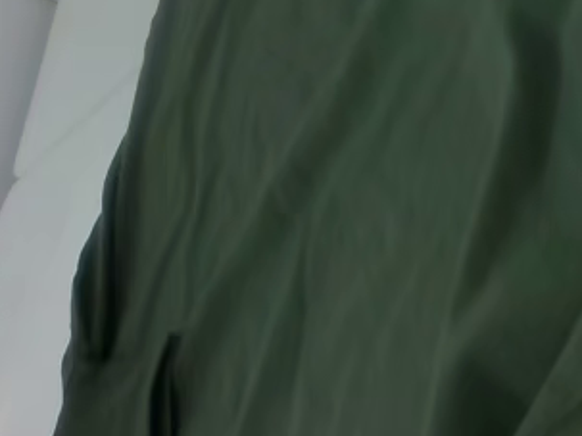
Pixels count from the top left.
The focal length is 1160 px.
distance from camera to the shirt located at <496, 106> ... 36 cm
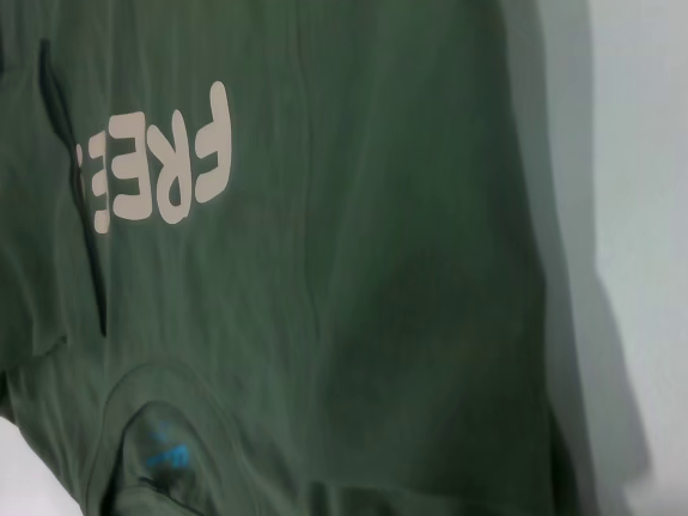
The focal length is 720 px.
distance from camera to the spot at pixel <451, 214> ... 21 cm
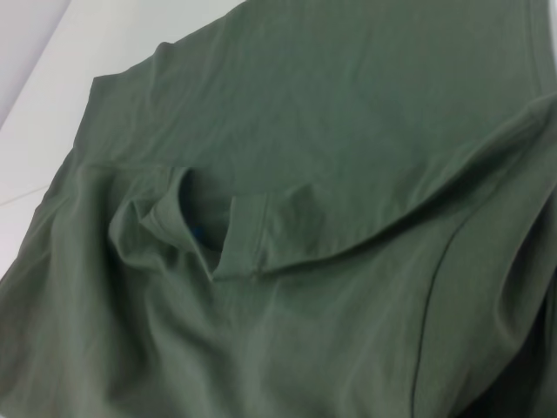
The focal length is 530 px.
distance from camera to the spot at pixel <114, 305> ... 40 cm
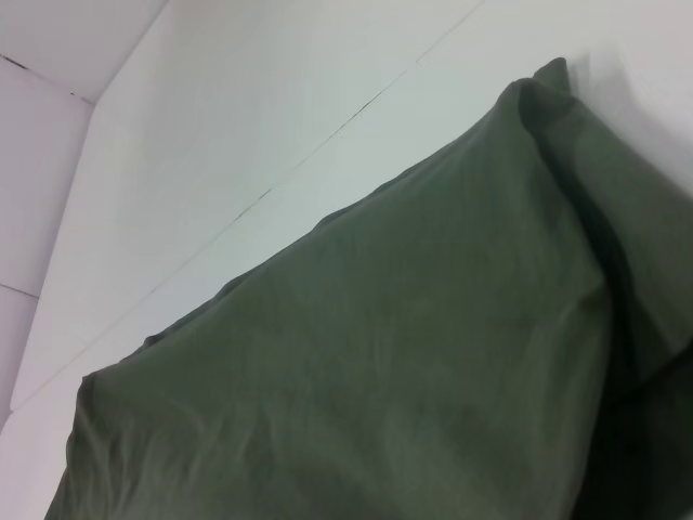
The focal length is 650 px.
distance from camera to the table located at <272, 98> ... 55 cm
